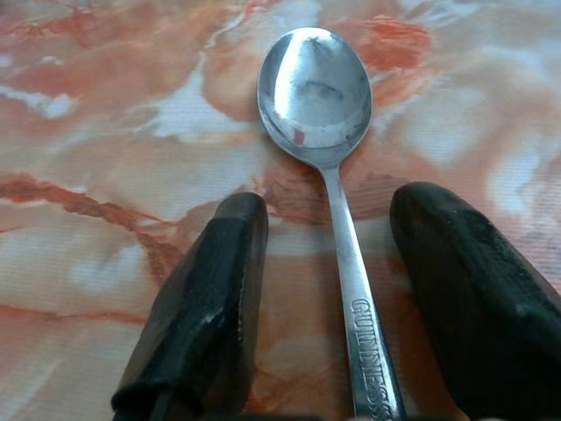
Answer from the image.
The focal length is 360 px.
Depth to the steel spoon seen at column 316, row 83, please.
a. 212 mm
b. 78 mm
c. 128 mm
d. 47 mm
c
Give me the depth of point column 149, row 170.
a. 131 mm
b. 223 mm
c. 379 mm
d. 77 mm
a
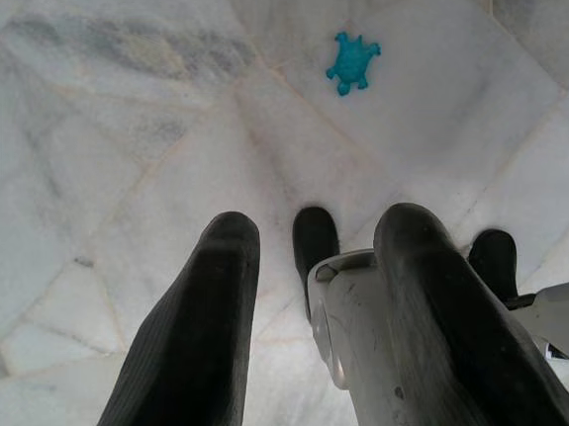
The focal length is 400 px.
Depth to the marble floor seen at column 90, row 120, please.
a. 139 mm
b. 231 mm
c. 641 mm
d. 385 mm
c
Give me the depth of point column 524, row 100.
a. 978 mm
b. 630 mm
b
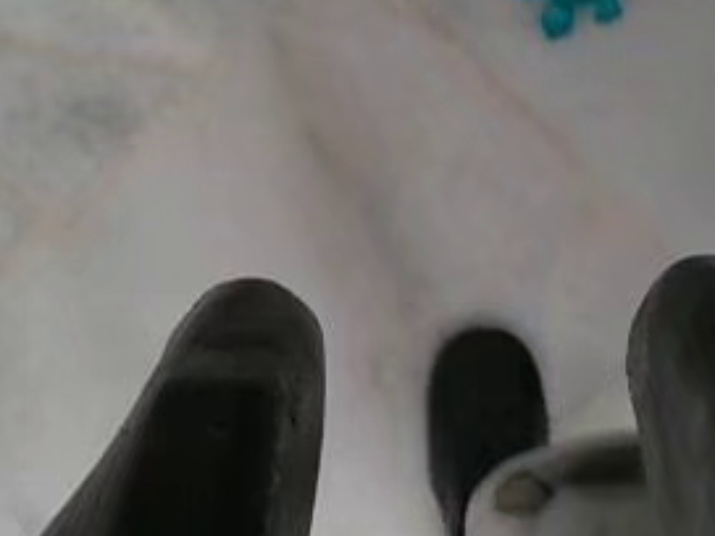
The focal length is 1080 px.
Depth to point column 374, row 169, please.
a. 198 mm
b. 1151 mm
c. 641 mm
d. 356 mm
c
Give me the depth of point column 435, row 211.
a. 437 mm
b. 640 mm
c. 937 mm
b
